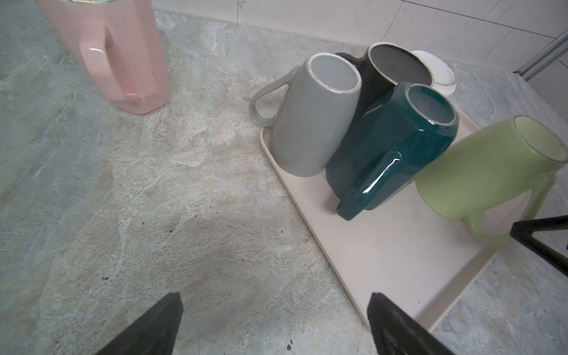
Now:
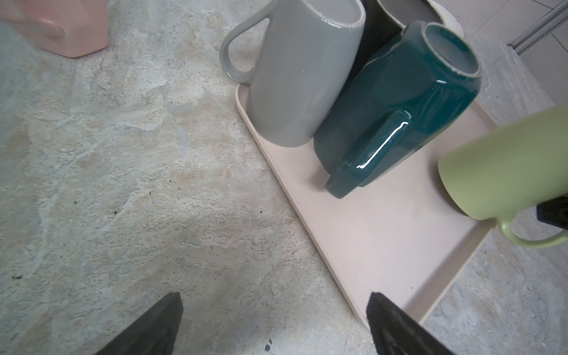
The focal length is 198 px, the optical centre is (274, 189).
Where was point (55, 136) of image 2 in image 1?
[129, 173]
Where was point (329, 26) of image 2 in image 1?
[332, 93]
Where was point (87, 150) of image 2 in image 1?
[150, 183]
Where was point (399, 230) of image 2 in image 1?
[406, 249]
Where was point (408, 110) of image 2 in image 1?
[399, 150]
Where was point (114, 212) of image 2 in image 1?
[170, 231]
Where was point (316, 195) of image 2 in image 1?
[328, 217]
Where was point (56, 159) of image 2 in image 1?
[130, 190]
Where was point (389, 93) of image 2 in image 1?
[383, 137]
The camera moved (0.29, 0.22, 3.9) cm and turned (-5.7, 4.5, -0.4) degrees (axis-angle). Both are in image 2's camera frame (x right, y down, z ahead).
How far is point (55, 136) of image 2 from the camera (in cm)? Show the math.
In image 1: (129, 173)
Lens distortion: small
Corrected for the turn = (129, 173) rotated by (5.7, -4.5, 0.4) degrees = (101, 150)
Disparity in x = 101 - 55 = 46 px
Pixels from centre = 101 - 274 = -173 px
Depth = (focal length * move right - pixels from centre * move ahead) / disparity = (198 * 0.29 - (-173) * 3.9) / 46 = (57.42 - (-674.7)) / 46 = 732.12 / 46 = 15.9 cm
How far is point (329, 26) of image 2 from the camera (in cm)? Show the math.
In image 1: (332, 93)
Lens distortion: small, but non-square pixels can throw off triangulation
Estimated depth ~ 12.1 cm
